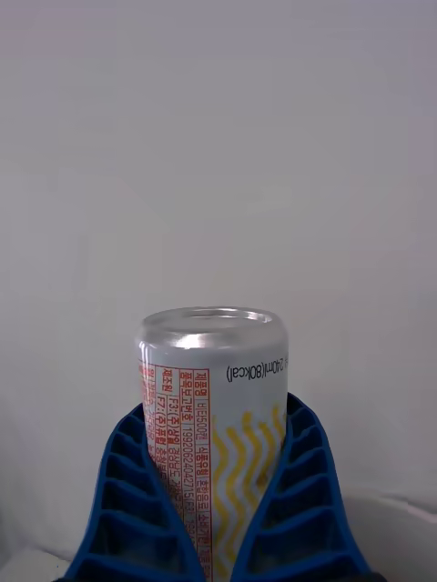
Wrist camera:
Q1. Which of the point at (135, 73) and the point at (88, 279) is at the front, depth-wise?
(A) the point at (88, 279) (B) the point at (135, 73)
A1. B

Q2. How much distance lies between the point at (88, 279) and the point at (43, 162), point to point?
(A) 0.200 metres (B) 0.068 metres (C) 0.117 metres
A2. C

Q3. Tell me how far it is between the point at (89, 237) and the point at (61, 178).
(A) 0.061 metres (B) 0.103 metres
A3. A

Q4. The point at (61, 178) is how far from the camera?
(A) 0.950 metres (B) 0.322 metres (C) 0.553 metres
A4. B

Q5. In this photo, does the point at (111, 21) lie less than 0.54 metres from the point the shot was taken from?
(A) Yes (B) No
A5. A

